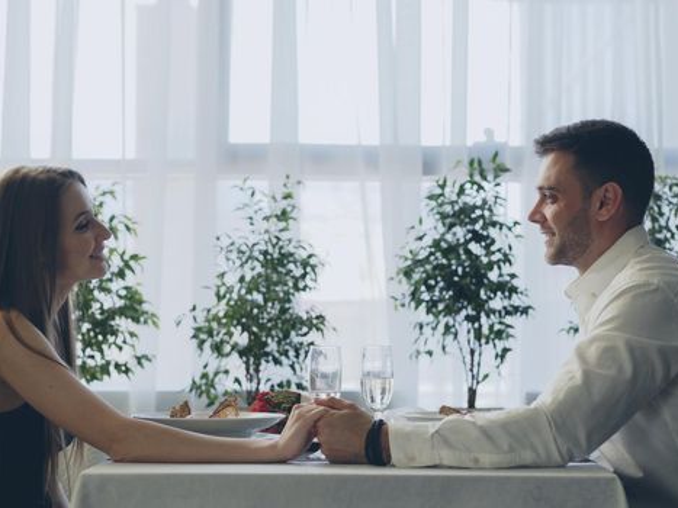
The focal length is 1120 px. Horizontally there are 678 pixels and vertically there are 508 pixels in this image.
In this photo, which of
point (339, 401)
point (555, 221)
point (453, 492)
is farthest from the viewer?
point (555, 221)

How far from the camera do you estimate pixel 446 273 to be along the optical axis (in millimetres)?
3907

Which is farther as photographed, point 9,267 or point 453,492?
point 9,267

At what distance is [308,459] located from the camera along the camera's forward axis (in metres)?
1.65

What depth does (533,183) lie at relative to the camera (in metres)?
4.39

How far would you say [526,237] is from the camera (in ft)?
14.3

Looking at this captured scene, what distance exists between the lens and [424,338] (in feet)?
14.1

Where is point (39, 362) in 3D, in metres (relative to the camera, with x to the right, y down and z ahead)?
(-0.48, 0.17, 1.81)

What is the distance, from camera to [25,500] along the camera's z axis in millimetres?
1863

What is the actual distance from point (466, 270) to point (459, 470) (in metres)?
2.50

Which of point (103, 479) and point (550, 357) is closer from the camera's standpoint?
point (103, 479)

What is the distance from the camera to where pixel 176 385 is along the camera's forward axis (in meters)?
4.36

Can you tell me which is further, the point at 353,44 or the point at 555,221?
the point at 353,44

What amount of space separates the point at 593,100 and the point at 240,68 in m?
1.41

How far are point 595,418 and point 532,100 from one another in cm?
299

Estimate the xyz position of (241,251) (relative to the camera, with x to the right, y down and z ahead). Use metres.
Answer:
(-0.35, -0.01, 4.03)

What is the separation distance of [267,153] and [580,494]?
3.18 m

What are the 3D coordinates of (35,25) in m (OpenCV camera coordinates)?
(-1.20, -0.91, 4.46)

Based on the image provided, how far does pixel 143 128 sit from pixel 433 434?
314 centimetres

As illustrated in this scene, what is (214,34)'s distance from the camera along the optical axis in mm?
4438

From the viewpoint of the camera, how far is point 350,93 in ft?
14.6

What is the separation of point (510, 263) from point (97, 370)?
1484 millimetres

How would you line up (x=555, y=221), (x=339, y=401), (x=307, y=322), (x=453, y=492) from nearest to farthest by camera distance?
(x=453, y=492) → (x=339, y=401) → (x=555, y=221) → (x=307, y=322)
